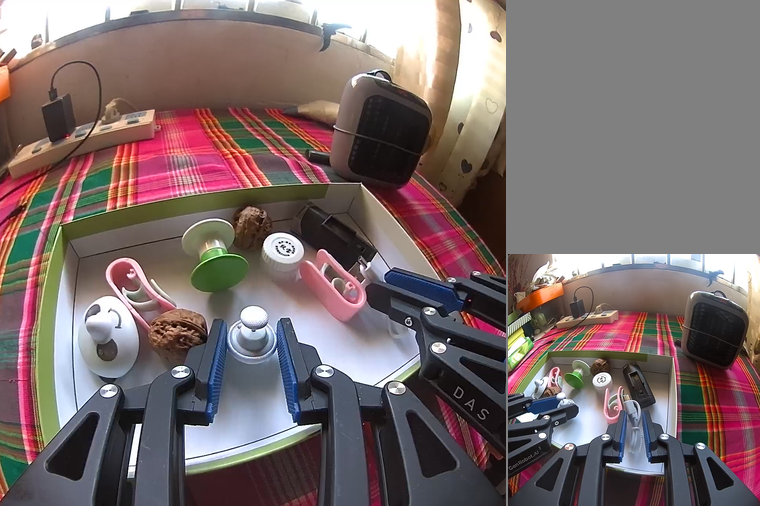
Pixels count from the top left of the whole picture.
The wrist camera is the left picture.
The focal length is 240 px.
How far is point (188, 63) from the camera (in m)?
0.324
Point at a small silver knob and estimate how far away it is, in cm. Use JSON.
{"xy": [251, 337], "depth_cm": 10.8}
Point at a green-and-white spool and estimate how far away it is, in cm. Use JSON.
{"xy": [214, 257], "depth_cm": 12.1}
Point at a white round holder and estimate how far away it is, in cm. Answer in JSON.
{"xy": [107, 337], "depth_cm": 9.7}
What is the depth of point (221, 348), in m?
0.100
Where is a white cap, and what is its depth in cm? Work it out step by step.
Pixel: (283, 253)
Opposite edges: (275, 278), (287, 233)
Size in the image = sqrt((287 - 275)^2 + (278 - 233)^2) = 47 px
Real size: about 3.1 cm
Depth = focal length * real size / size in the image = 240 * 3.1 / 47 = 15.8 cm
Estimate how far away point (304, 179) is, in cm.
24.6
